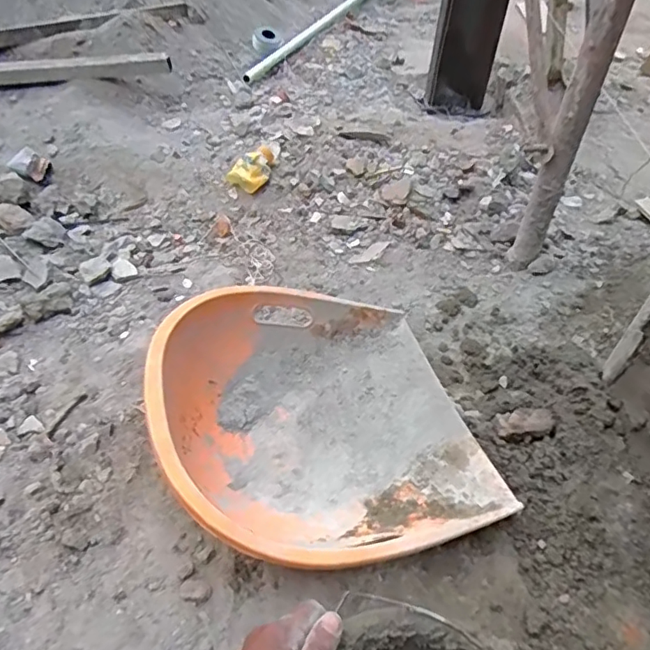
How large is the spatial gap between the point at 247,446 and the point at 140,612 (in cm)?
22.5

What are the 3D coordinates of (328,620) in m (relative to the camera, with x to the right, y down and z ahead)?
(0.002, 0.219, 0.413)

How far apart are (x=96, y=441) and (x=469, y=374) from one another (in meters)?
0.549

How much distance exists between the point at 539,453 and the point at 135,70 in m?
1.180

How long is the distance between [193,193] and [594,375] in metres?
0.825

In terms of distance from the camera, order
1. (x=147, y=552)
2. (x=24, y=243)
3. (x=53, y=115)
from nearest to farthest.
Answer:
(x=147, y=552)
(x=24, y=243)
(x=53, y=115)

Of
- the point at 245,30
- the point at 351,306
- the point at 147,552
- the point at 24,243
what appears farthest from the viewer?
the point at 245,30

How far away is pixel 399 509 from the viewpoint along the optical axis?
66.5 cm

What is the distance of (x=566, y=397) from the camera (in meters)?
0.786

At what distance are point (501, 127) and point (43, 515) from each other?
4.172ft

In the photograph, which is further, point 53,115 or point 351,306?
point 53,115

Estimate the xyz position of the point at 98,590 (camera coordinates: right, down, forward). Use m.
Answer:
(-0.253, 0.297, 0.622)

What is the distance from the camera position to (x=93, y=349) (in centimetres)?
86.7

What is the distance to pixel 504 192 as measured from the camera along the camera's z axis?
111.6cm

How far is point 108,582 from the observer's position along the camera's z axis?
62.7 centimetres

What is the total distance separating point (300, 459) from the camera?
722 millimetres

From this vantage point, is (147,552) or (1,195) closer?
(147,552)

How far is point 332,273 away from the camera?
1014 millimetres

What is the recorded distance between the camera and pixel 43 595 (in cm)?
61.8

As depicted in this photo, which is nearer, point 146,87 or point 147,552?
point 147,552

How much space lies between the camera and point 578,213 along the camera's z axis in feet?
3.593

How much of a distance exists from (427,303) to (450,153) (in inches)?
17.76

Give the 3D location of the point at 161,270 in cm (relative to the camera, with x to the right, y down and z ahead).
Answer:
(-29.5, -9.9, 100.4)
